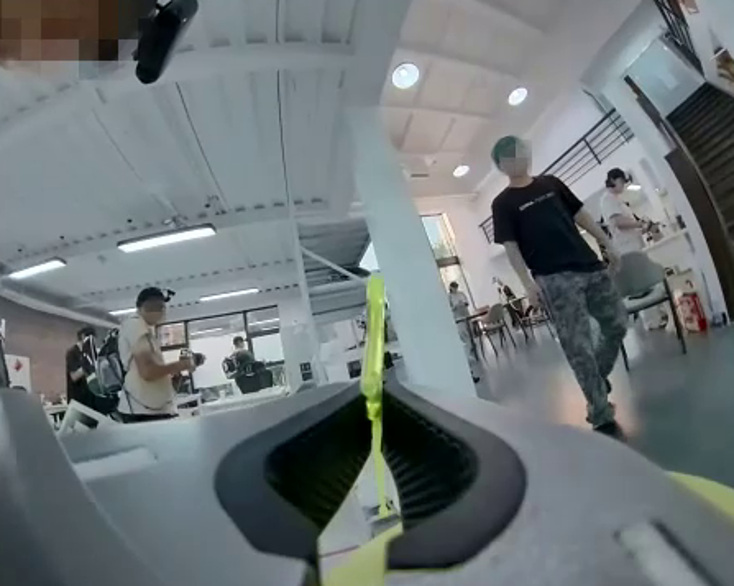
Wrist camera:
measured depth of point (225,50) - 3.2 feet
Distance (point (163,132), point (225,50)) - 3.0 feet
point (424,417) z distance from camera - 0.3 feet
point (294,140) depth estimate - 6.4 feet
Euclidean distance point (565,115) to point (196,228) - 25.1 feet
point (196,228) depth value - 7.5 feet
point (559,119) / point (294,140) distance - 21.2 feet
